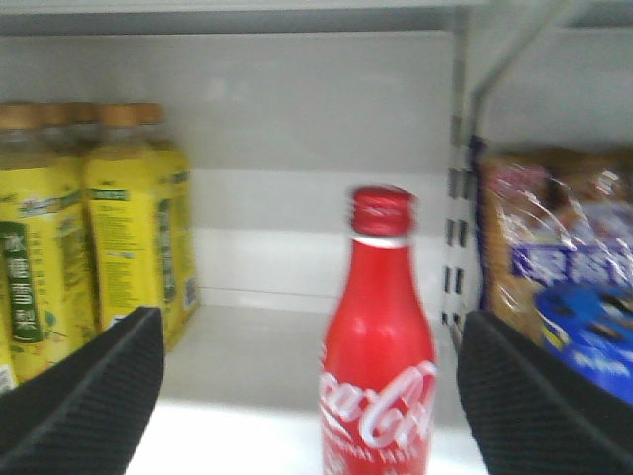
**Question:** How far back from the lens is the surface at (11, 262)? A rough figure will do. Say it as you would aloud.
**Answer:** Three hundred fifty-three millimetres.

**Question:** Tell me: the surface at (365, 272) or the surface at (137, 415), which is nearer the camera?
**Answer:** The surface at (137, 415).

**Question:** Camera-to-surface at (589, 174) range? A rough figure will do. Say it as you would aloud.
**Answer:** Three hundred ninety-eight millimetres.

**Question:** Is the surface at (583, 270) more remote from the camera than the surface at (349, 114)? Reply YES or NO.
**Answer:** NO.

